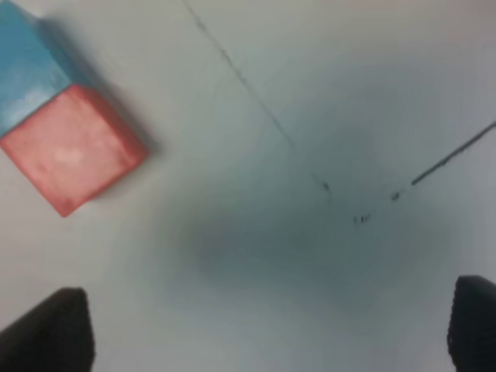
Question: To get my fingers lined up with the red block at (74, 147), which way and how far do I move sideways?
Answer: 7.2 centimeters left

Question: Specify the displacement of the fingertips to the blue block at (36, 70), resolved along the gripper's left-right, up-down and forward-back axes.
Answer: 8.4 centimeters left, 4.3 centimeters up, 9.6 centimeters forward

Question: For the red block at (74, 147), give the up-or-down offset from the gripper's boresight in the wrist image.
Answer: 1.3 centimeters up

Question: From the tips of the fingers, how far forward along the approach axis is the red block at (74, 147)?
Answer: 9.0 centimeters

